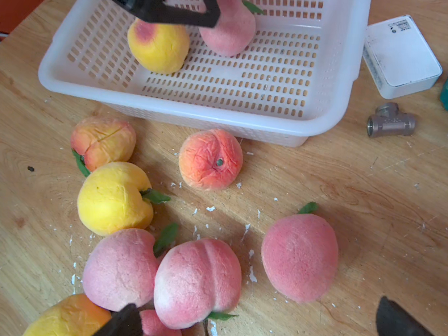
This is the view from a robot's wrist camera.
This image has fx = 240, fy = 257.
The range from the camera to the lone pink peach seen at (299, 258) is 207 mm.
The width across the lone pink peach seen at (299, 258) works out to 70 mm.
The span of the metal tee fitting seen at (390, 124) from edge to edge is 36 mm.
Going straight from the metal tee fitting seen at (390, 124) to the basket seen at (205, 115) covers 212 mm.
